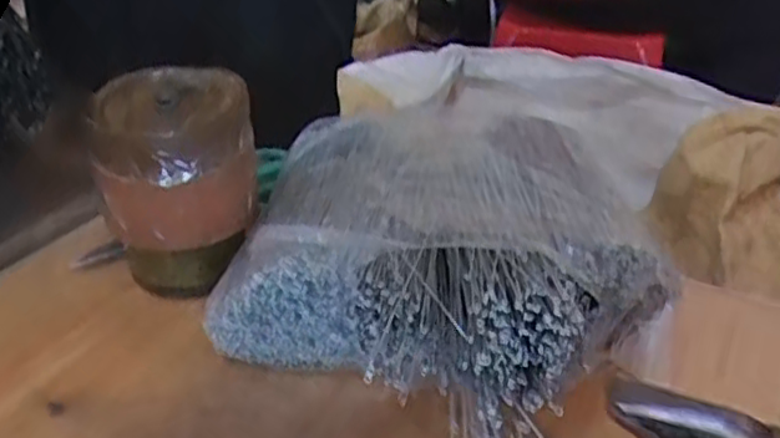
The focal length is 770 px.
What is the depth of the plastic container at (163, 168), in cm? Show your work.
Edges: (173, 67), (173, 298)
Physical size ≈ 13.1 cm
Size in pixels = 298 − 67 = 231 px
Depth = focal length × physical size ÷ size in pixels = 770 × 13.1 ÷ 231 = 43.7 cm
